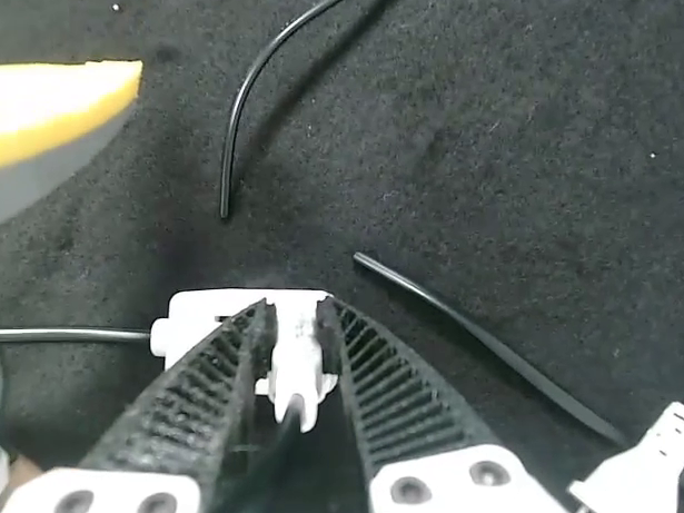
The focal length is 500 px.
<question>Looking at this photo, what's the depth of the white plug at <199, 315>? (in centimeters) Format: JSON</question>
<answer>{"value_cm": 14.5}</answer>
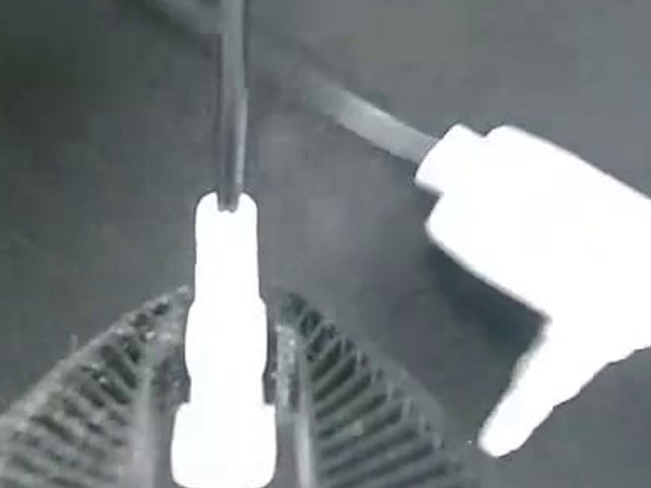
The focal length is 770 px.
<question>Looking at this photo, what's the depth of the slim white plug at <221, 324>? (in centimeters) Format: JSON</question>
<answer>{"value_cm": 12.1}</answer>
